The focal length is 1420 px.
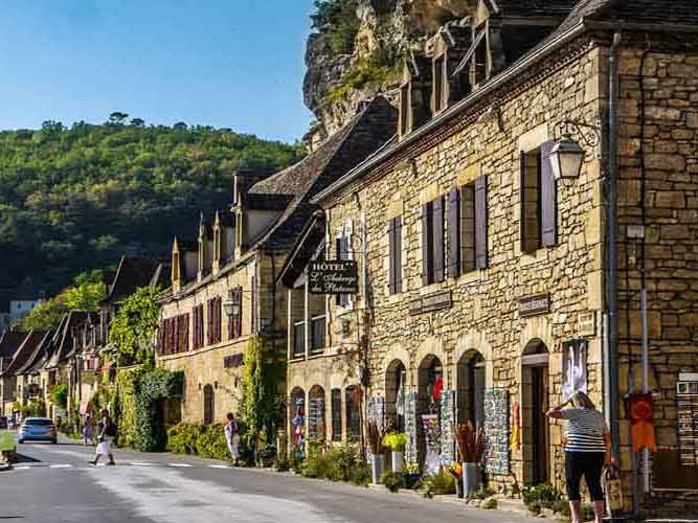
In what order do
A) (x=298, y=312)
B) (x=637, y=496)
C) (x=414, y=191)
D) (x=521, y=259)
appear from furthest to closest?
(x=298, y=312)
(x=414, y=191)
(x=521, y=259)
(x=637, y=496)

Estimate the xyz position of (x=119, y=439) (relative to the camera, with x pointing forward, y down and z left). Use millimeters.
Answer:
(58566, 7337, 9424)

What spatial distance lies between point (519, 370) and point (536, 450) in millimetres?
1189

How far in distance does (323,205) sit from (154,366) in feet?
84.5

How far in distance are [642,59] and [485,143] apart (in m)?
4.39

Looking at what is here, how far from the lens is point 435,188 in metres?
24.9

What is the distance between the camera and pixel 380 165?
2809cm

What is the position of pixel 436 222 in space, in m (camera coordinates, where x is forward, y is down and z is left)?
(24.83, -0.68, -1.53)

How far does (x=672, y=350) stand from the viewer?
59.8 ft

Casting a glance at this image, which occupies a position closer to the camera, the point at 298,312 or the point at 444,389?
the point at 444,389

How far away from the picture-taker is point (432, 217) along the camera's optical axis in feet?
82.6

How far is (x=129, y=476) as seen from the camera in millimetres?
29408

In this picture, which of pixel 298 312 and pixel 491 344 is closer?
pixel 491 344

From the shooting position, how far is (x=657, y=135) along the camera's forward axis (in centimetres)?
1851

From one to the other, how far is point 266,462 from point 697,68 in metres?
21.3

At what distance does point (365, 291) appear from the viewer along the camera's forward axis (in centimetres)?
2981

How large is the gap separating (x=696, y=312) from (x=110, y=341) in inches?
1923

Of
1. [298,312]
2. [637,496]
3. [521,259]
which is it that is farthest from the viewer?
[298,312]

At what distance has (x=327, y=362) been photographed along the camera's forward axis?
108ft

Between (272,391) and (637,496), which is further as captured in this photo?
(272,391)

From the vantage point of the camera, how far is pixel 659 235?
725 inches

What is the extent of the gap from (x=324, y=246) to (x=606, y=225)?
15657 mm

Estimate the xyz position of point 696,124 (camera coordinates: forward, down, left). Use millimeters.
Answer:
(18592, -1783, -4536)
